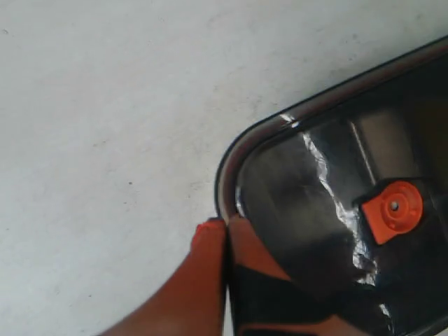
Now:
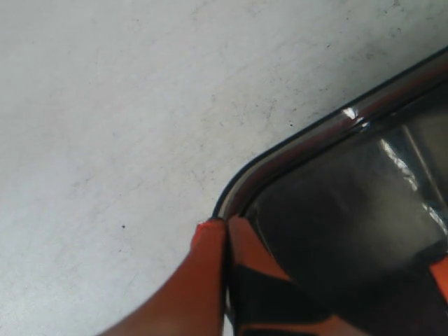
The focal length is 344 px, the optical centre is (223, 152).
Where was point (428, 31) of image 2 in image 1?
[374, 60]
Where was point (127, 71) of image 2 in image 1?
[148, 58]
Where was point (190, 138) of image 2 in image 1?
[193, 117]
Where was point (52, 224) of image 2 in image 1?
[68, 175]
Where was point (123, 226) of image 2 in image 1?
[130, 182]
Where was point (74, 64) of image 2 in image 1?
[105, 46]
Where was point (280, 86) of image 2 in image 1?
[267, 85]
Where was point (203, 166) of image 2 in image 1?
[201, 141]
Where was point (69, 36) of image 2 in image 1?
[103, 23]
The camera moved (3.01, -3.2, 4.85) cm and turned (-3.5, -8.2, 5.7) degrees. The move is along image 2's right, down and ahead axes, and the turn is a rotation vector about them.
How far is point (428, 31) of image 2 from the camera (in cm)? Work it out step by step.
Match in image 1: (374, 60)
Lens distortion: small
Without the rotation = (374, 60) rotated by (3.5, 8.2, -5.7) degrees = (429, 10)
Disparity in y = 10 - 31 = -21 px
Pixels from centre = 10 - 152 = -142 px
Depth = (focal length × move down - pixels from centre × move ahead) / disparity = (344 × (-3.2) - (-142) × 4.85) / (-21) = (-1100.8 - (-688.7)) / (-21) = -412.1 / (-21) = 19.6 cm
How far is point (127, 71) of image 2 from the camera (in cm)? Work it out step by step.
Match in image 1: (148, 58)
Lens distortion: small
Without the rotation = (148, 58) rotated by (3.5, 8.2, -5.7) degrees = (188, 43)
Disparity in x = 188 - 127 = 61 px
Pixels from centre = 188 - 223 = -35 px
Depth = (focal length × move right - pixels from centre × move ahead) / disparity = (344 × 3.01 - (-35) × 4.85) / 61 = (1035.44 - (-169.75)) / 61 = 1205.19 / 61 = 19.8 cm
